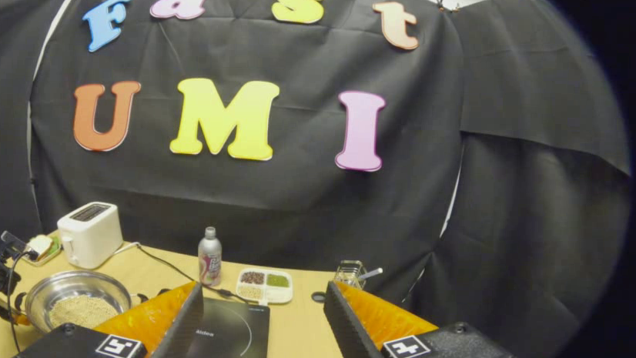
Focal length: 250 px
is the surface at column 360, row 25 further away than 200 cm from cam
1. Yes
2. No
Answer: 2.
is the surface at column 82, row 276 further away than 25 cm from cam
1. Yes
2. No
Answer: 1.
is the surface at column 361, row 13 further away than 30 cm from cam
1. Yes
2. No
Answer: 1.
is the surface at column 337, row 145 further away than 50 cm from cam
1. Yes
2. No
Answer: 1.
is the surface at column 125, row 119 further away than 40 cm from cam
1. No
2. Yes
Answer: 2.
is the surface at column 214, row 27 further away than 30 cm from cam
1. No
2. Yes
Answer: 2.
